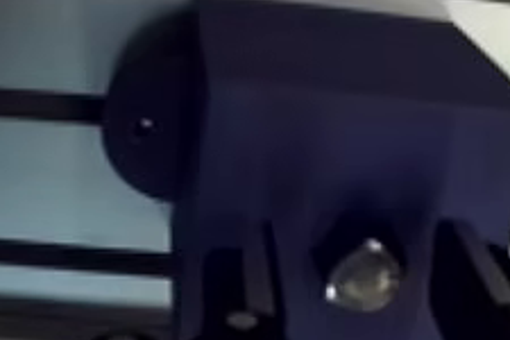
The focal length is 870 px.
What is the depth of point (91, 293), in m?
0.28
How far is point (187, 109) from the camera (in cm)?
20.8
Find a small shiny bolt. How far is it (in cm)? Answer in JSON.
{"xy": [366, 273], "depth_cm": 18.0}
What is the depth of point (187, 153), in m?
0.20
